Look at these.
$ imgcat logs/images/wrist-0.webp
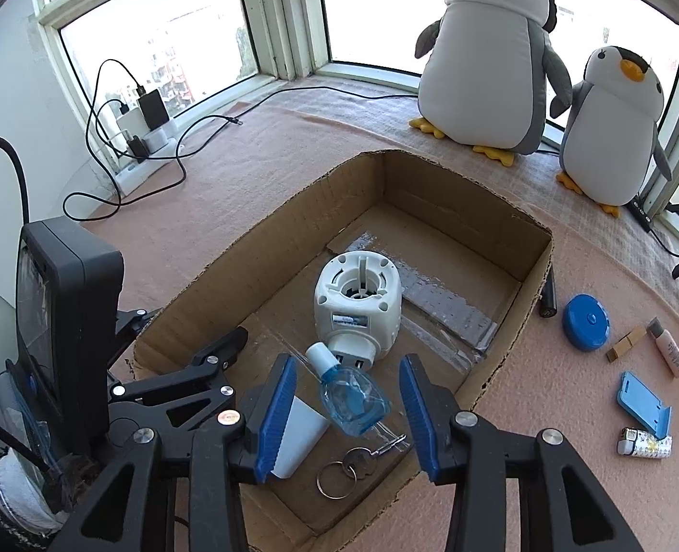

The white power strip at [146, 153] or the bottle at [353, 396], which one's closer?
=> bottle
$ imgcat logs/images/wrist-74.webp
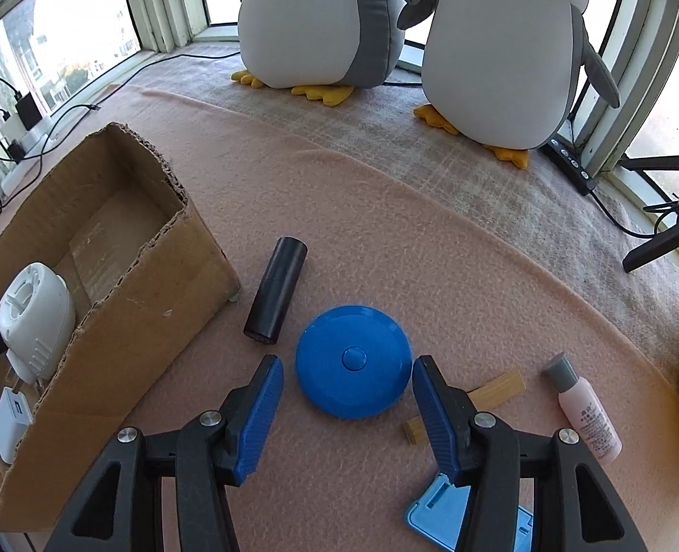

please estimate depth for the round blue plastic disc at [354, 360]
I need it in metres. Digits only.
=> 0.119
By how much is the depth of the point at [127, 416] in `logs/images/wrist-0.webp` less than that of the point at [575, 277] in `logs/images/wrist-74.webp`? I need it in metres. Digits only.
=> 0.049
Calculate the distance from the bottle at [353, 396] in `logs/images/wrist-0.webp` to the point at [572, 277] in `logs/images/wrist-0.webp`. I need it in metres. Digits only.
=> 0.233
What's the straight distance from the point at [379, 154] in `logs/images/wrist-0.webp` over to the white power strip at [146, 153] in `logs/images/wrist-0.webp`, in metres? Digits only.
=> 0.382
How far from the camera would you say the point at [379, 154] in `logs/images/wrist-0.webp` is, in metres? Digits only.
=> 0.242
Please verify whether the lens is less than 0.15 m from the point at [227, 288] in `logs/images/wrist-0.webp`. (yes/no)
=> No
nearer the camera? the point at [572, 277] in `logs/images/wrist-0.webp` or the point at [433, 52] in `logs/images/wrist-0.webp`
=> point at [572, 277] in `logs/images/wrist-0.webp`
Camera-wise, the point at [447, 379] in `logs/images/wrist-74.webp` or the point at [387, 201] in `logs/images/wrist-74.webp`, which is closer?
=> point at [447, 379] in `logs/images/wrist-74.webp`
